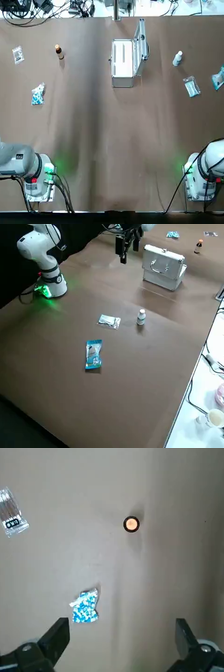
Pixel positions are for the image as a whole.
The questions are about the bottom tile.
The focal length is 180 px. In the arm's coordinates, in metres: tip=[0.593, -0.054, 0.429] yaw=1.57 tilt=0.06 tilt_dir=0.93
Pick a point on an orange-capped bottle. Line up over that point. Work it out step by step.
Orange-capped bottle: pixel (131, 524)
Spot straight below the gripper: (125, 556)
Offset right in the image ≈ 0.017 m
Offset up in the image ≈ 0.096 m
Image right, in the arm's axes = (cos(yaw), sin(yaw)) = (cos(1.57), sin(1.57)) = (0.001, 1.000)
Image up, in the arm's axes = (-sin(yaw), cos(yaw)) = (-1.000, 0.001)
Move = offset right · image right + offset up · image up = 0.017 · (0.001, 1.000) + 0.096 · (-1.000, 0.001) = (-0.096, 0.017) m
Target = tip + move = (0.593, -0.054) + (-0.096, 0.017) = (0.497, -0.037) m
Length of the move = √((-0.096)² + 0.017²) = 0.097 m
Already lined up (within 0.02 m)? 0.097 ≥ 0.02, so no
